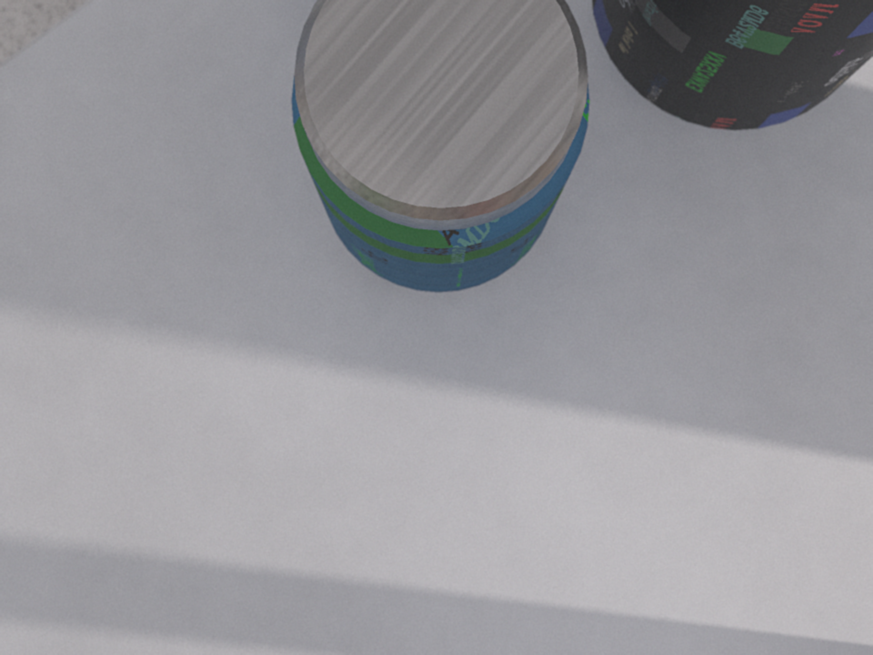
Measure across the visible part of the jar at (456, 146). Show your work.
Real size ≈ 5.7 cm
Endpoints: (298, 146), (582, 146)
Size in the image = 582 - 298 = 284 px
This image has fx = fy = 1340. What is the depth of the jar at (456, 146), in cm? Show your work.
Depth = focal length * real size / size in the image = 1340 * 5.7 / 284 = 26.9 cm
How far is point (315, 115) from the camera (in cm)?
25.0
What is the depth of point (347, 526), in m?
0.339
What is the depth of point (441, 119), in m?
0.250
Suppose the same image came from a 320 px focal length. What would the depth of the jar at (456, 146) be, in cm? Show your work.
Depth = focal length * real size / size in the image = 320 * 5.7 / 284 = 6.4 cm
